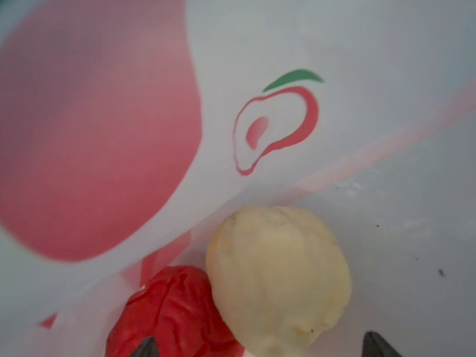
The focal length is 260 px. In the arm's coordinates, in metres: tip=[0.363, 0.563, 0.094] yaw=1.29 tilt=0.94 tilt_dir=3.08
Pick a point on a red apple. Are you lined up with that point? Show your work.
Red apple: at (177, 326)
Going straight down, the gripper lands at: (269, 345)
Error right in the picture ≈ -0.041 m
Error up in the picture ≈ 0.008 m
Picture right, in the arm's axes = (cos(yaw), sin(yaw)) = (cos(1.29), sin(1.29)) = (0.277, 0.961)
Picture up, in the arm's axes = (-sin(yaw), cos(yaw)) = (-0.961, 0.277)
Move = error right × picture right + error up × picture up = -0.041 × (0.277, 0.961) + 0.008 × (-0.961, 0.277) = (-0.019, -0.037) m
Goal = tip + move = (0.363, 0.563) + (-0.019, -0.037) = (0.344, 0.526) m
Length of the move = √((-0.019)² + (-0.037)²) = 0.042 m
Lined up (within 0.02 m)? 0.042 ≥ 0.02, so no
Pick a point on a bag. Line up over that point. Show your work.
Bag: at (444, 196)
Going straight down, the gripper lands at: (269, 345)
Error right in the picture ≈ 0.103 m
Error up in the picture ≈ 0.076 m
Picture right, in the arm's axes = (cos(yaw), sin(yaw)) = (cos(1.29), sin(1.29)) = (0.277, 0.961)
Picture up, in the arm's axes = (-sin(yaw), cos(yaw)) = (-0.961, 0.277)
Move = error right × picture right + error up × picture up = 0.103 × (0.277, 0.961) + 0.076 × (-0.961, 0.277) = (-0.045, 0.120) m
Goal = tip + move = (0.363, 0.563) + (-0.045, 0.120) = (0.318, 0.683) m
Length of the move = √((-0.045)² + 0.120²) = 0.128 m
Already lined up (within 0.02 m)? 0.128 ≥ 0.02, so no
